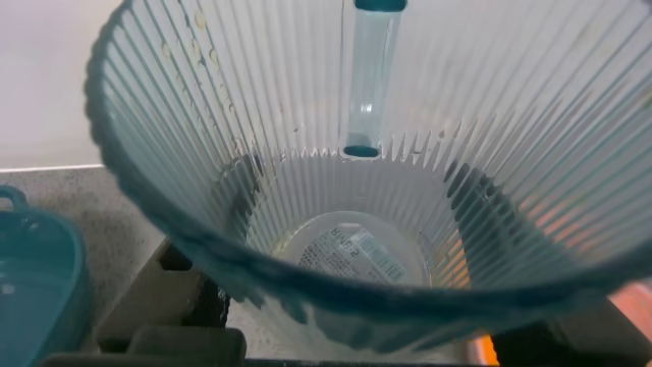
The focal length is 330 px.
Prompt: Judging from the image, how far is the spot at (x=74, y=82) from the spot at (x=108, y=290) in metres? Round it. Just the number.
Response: 0.19

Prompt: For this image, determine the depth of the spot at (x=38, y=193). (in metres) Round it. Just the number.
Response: 0.37

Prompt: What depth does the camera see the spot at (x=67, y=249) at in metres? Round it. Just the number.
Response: 0.27

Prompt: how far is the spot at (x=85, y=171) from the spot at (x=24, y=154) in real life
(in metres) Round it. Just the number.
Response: 0.06

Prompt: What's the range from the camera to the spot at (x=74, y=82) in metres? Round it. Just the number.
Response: 0.30

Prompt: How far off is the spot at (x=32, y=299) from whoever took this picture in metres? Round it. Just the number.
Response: 0.29

